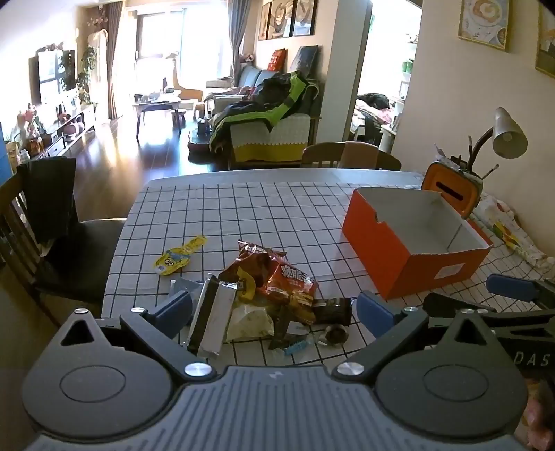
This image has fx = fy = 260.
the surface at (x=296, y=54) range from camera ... 2.23 m
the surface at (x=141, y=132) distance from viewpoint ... 3.18 m
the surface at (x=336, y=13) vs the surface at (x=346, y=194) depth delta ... 0.87 m
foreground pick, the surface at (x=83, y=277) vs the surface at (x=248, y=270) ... the surface at (x=248, y=270)
